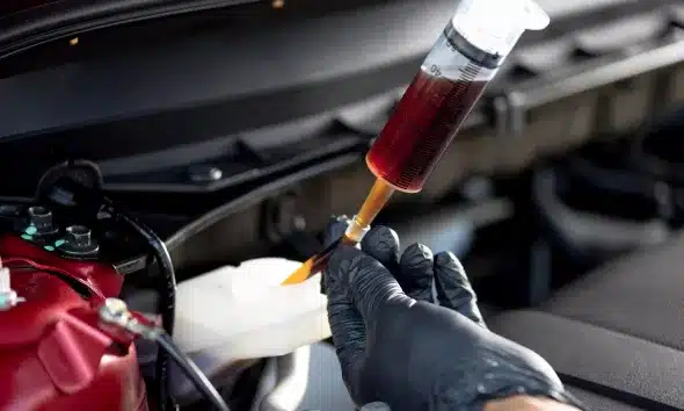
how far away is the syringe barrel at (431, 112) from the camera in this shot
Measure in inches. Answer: 26.4 inches, roughly.
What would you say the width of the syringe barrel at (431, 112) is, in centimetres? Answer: Somewhere near 3.3 centimetres.
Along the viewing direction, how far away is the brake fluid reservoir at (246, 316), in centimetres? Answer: Depth: 71.1 centimetres.
